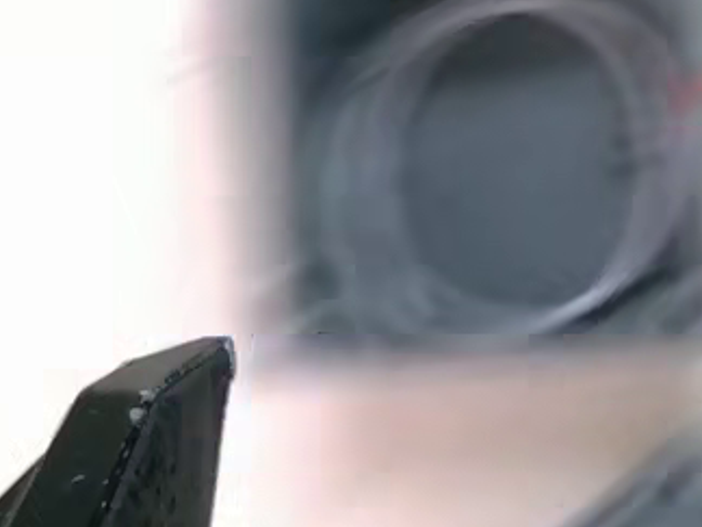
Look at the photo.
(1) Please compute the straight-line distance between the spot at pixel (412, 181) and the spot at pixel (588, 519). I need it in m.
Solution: 0.071
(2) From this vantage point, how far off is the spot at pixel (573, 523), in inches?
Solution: 6.1
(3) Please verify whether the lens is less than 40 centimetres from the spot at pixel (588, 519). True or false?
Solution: true
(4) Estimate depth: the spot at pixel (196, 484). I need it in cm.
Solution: 8.6
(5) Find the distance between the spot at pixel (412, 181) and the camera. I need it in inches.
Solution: 6.4
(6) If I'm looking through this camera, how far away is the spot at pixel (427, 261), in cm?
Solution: 16.1
